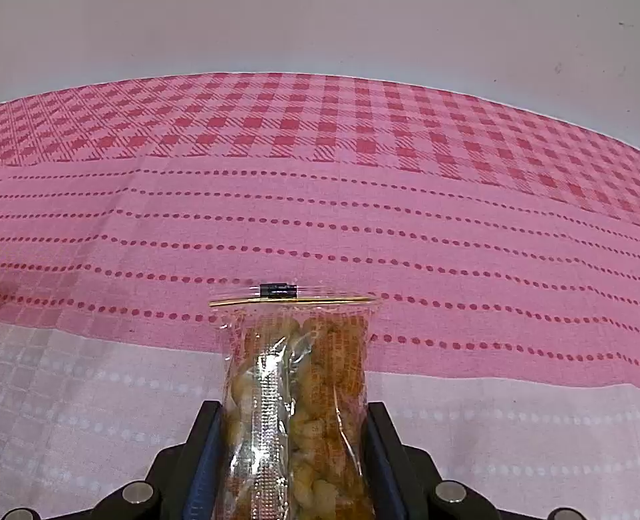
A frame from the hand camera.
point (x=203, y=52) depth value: 35 cm
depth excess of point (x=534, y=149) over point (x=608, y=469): 18 cm
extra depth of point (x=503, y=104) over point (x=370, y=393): 22 cm
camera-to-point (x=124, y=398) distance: 12 cm
